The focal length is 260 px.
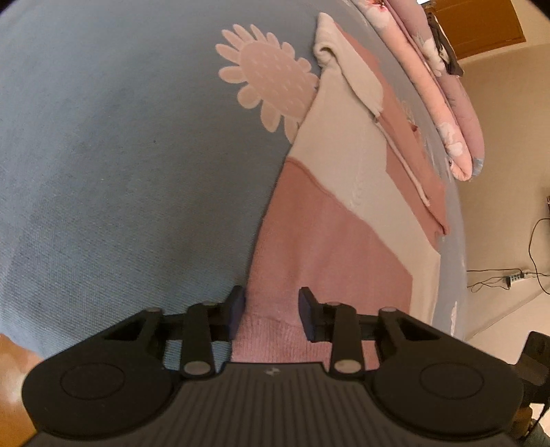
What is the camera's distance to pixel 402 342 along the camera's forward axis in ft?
0.212

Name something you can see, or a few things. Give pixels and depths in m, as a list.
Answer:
- pink-and-cream colour-block knitted sweater [330, 220]: 0.200 m
- blue flower-print bedsheet [103, 155]: 0.098 m

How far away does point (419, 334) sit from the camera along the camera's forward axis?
72 mm

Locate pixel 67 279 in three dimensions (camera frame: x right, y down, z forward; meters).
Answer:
(-0.086, 0.022, 0.080)

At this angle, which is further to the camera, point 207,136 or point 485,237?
point 485,237

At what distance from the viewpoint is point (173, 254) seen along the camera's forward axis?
0.116 m

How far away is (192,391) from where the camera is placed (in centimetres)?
5.0

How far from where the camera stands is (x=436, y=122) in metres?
0.798

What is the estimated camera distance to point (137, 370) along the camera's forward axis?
5.3 cm

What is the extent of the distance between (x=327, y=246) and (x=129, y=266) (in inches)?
5.55

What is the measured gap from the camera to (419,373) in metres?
0.049

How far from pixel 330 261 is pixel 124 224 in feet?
0.480

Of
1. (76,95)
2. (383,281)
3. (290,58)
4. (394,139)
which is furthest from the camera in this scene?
(394,139)

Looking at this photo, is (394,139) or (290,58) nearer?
(290,58)

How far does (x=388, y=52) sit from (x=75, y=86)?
82.8 cm

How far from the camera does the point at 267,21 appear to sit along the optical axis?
0.198 m

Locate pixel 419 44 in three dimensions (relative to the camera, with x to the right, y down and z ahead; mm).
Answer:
(505, -624, 579)

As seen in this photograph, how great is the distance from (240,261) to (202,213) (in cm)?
3.4
